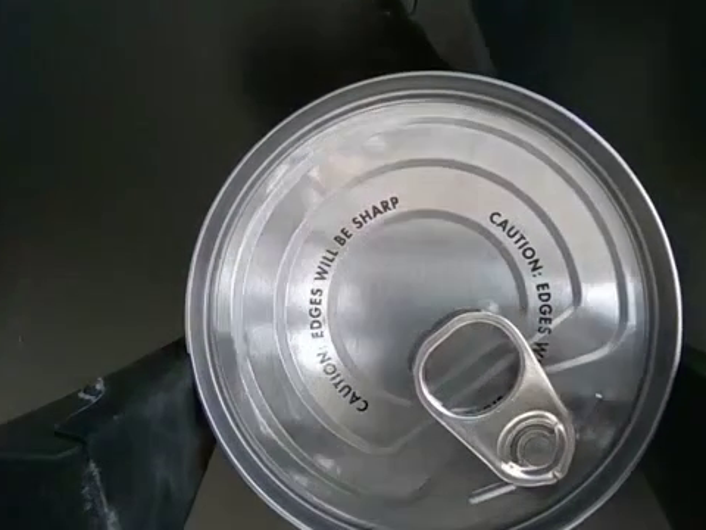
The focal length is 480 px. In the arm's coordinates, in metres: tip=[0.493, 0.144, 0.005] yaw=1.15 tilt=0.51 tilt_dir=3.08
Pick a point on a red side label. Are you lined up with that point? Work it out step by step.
Red side label: pixel (356, 251)
Going straight down, the gripper lands at: (432, 347)
Offset right in the picture ≈ -0.011 m
Offset up in the picture ≈ 0.018 m
Picture right, in the arm's axes = (cos(yaw), sin(yaw)) = (cos(1.15), sin(1.15)) = (0.408, 0.913)
Picture up, in the arm's axes = (-sin(yaw), cos(yaw)) = (-0.913, 0.408)
Move = offset right × picture right + offset up × picture up = -0.011 × (0.408, 0.913) + 0.018 × (-0.913, 0.408) = (-0.021, -0.003) m
Goal = tip + move = (0.493, 0.144) + (-0.021, -0.003) = (0.472, 0.141) m
Length of the move = √((-0.021)² + (-0.003)²) = 0.021 m
Lined up (within 0.02 m)? 0.021 ≥ 0.02, so no
